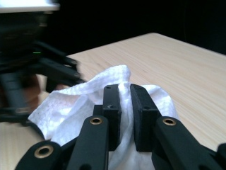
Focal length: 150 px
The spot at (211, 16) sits 133.9 cm from the camera.
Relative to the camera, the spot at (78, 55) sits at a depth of 51.3 cm.
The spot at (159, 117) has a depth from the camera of 7.2 cm.
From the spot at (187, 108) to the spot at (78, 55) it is 36.7 cm.
